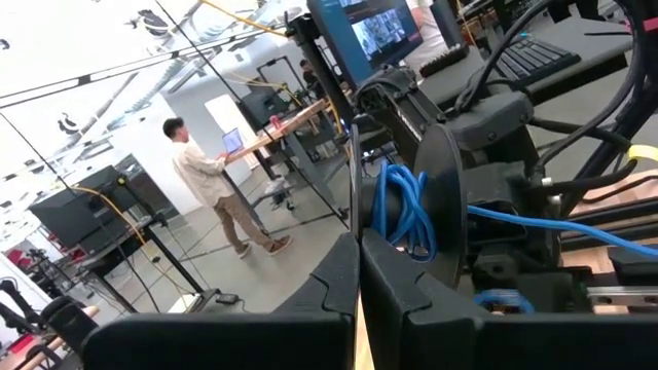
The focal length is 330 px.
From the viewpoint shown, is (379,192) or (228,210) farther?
(228,210)

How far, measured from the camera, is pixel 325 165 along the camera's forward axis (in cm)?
349.4

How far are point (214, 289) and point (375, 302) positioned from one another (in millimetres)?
3217

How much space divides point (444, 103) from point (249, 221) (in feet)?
8.624

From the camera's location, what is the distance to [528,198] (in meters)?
0.227

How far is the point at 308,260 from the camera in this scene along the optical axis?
2.728m

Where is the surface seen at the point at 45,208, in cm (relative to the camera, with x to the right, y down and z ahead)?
(-183.9, 12.8, 211.7)

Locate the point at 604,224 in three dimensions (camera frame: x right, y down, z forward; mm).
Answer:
(458, 61, 553)

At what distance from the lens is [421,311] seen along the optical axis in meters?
0.058

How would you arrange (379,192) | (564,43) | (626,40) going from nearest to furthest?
(379,192)
(626,40)
(564,43)

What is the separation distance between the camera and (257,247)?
3.580m

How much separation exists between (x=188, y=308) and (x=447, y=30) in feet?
8.810

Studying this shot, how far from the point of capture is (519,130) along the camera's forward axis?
0.861 ft

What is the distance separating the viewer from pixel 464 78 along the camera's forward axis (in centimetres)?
95.5

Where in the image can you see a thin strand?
[381,206]

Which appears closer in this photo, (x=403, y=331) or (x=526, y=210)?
(x=403, y=331)

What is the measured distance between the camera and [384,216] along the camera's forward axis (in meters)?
0.122

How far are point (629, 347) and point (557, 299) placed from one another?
0.188 meters
